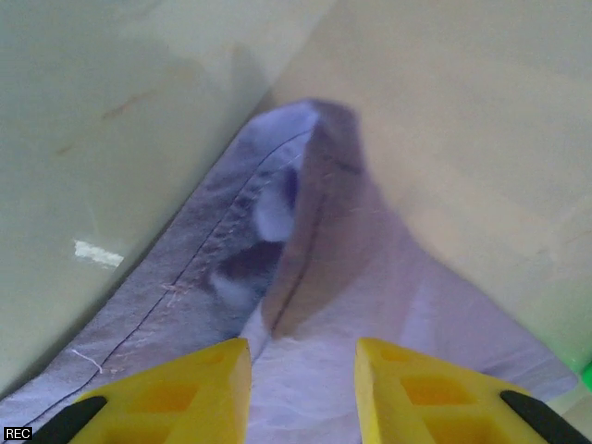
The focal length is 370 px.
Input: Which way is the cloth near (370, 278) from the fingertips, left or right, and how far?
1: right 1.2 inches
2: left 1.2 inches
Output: 1
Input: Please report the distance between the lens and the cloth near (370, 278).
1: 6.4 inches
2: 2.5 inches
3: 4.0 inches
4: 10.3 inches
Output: 1
